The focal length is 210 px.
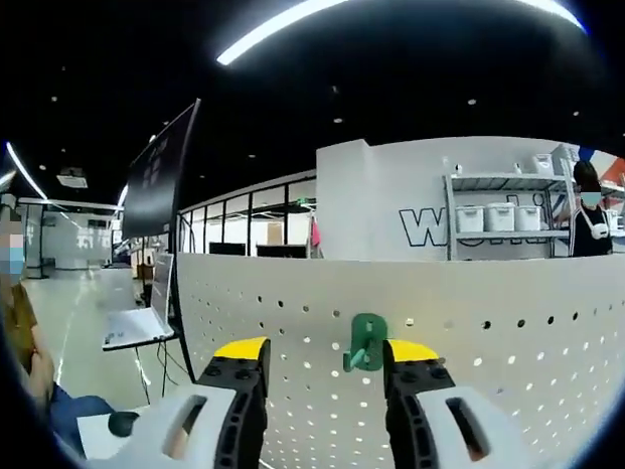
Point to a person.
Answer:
[591, 220]

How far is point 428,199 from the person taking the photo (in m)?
2.238

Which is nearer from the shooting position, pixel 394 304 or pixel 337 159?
pixel 394 304

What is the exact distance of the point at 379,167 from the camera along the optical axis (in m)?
2.574

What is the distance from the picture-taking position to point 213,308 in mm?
232

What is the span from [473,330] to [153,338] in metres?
0.721

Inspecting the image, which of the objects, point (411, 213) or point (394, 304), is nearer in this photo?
point (394, 304)

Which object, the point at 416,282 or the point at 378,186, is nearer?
the point at 416,282

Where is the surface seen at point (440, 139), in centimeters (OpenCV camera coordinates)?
(161.0, -123.7, 216.6)

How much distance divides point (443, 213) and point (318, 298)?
252.4cm

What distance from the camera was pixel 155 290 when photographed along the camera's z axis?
0.659 m

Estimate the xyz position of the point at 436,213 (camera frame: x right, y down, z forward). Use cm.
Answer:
(144.5, -25.3, 219.0)

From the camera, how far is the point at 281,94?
2.009 meters

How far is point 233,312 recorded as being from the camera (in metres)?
0.207

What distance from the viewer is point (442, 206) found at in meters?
2.142

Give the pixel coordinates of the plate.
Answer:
(512, 366)

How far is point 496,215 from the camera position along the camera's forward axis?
1.361 metres

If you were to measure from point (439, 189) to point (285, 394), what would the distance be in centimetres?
261.0

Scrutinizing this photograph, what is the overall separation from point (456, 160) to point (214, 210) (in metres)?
5.159
